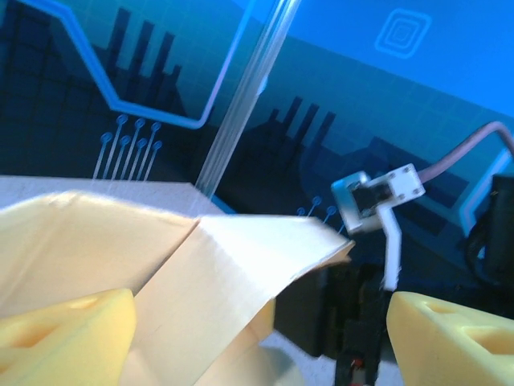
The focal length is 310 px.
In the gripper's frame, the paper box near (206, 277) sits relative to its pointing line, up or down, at 0.4 centimeters up.
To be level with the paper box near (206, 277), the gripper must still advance 0.9 centimeters.
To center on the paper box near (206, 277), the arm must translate left.
